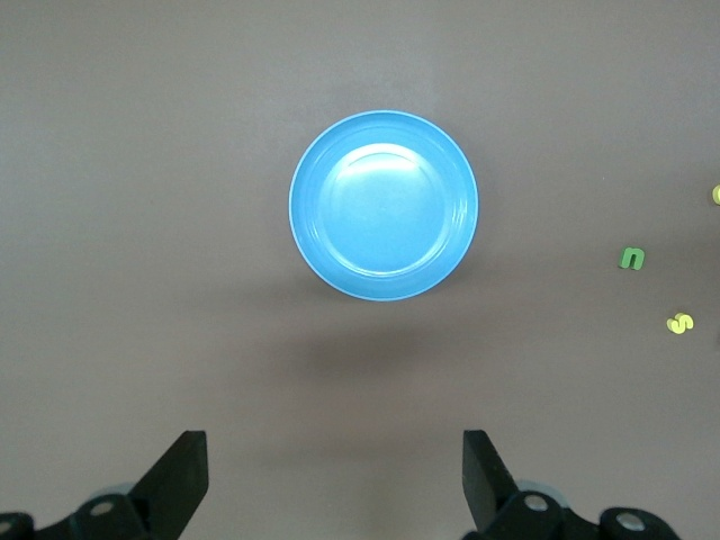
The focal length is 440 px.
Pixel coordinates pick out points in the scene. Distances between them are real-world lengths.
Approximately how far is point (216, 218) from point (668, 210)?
50.3cm

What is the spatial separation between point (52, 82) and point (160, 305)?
0.257 metres

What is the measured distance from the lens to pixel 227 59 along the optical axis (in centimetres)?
44.7

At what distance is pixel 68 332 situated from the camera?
50.4 cm

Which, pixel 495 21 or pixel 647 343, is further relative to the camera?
pixel 647 343

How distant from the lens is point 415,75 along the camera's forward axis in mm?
452

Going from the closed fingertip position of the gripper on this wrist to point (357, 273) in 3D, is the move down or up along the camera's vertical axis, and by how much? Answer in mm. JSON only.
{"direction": "up", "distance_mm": 63}

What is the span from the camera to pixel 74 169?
18.41 inches

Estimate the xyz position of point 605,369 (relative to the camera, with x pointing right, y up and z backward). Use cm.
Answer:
(29.0, -11.3, -51.8)

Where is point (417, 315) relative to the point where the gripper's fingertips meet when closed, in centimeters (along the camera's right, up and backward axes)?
(7.3, 1.5, -33.9)

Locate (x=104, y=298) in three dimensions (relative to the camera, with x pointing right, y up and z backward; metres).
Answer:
(-0.297, -0.027, -0.496)

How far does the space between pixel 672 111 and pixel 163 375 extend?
64.1 cm

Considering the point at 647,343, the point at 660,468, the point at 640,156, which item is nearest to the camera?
the point at 640,156

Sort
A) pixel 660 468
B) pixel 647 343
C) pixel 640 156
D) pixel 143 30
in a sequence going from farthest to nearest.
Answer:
1. pixel 660 468
2. pixel 647 343
3. pixel 640 156
4. pixel 143 30

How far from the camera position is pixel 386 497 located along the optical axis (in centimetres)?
55.0

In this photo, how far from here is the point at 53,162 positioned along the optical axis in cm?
46.6

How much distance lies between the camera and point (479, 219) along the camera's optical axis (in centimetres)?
48.2

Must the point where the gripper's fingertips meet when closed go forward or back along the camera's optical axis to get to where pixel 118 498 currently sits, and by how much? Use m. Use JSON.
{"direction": "back", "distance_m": 0.056}

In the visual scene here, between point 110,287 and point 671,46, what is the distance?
65.8cm

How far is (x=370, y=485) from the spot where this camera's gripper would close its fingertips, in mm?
433

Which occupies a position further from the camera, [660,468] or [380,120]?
[660,468]

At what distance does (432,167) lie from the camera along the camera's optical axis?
0.464 m

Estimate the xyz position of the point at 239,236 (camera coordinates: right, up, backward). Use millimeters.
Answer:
(-138, 42, -484)

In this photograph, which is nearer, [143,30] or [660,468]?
[143,30]

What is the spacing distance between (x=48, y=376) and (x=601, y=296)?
25.83 inches

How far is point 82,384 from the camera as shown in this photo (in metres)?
0.516

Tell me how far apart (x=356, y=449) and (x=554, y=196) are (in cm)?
37.7
